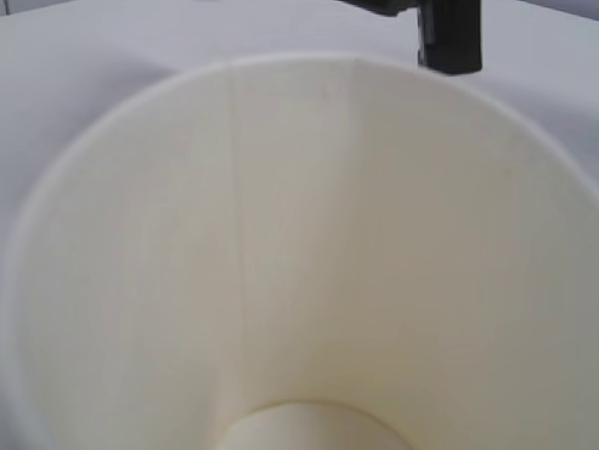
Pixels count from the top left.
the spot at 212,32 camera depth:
428 millimeters
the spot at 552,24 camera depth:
528 millimeters
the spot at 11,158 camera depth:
266 millimeters
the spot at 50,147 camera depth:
277 millimeters
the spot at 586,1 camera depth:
561 millimeters
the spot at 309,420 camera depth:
163 millimeters
